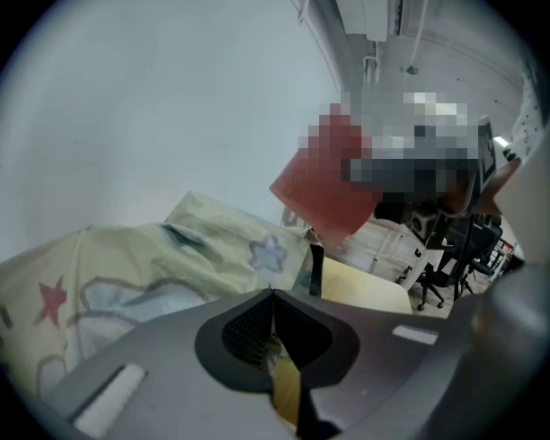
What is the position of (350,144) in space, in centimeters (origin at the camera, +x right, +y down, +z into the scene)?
(6.0, -6.0, 9.2)

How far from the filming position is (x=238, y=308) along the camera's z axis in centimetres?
7.2

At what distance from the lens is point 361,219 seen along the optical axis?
0.401ft

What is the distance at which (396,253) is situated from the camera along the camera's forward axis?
1636mm

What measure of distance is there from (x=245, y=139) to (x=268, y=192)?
310mm

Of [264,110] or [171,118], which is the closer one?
[171,118]

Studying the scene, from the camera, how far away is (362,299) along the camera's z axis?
0.685 ft

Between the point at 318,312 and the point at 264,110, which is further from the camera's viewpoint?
the point at 264,110

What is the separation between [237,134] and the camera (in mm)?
449

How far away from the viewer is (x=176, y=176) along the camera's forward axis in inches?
12.80

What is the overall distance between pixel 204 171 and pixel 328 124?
1.357 ft

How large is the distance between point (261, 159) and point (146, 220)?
51.4 cm

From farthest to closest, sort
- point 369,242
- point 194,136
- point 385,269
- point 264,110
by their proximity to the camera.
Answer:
point 369,242 > point 385,269 > point 264,110 > point 194,136

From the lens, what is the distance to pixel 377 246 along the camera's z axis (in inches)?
71.99

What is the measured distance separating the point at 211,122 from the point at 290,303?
0.501 m

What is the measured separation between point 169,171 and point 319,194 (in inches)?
15.47

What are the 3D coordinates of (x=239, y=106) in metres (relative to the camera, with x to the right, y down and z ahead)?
(-0.129, -0.422, 0.407)

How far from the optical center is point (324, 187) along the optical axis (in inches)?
4.49

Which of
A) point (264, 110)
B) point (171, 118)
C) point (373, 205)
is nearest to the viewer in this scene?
point (373, 205)

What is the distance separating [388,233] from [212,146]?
9.201 ft

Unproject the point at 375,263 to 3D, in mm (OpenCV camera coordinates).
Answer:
(1355, 583, 1547)

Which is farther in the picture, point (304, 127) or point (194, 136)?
point (304, 127)

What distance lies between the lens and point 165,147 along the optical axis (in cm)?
27.3
